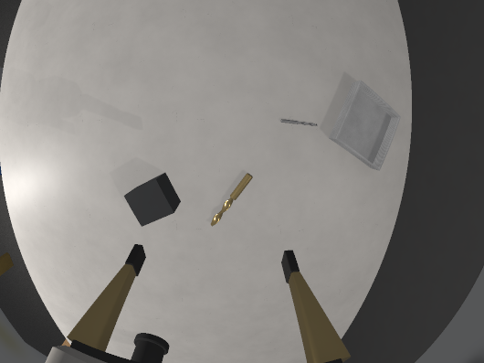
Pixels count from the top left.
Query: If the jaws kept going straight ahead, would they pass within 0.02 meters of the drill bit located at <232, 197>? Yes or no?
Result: no
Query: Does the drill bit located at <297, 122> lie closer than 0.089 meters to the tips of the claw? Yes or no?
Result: no
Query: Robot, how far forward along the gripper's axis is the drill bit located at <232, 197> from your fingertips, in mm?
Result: 152 millimeters
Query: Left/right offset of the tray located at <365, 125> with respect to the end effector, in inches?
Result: right: 9.2 inches
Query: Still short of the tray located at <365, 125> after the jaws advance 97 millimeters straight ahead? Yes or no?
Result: yes
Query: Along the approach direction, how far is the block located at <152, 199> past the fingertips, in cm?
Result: 11.8 centimeters
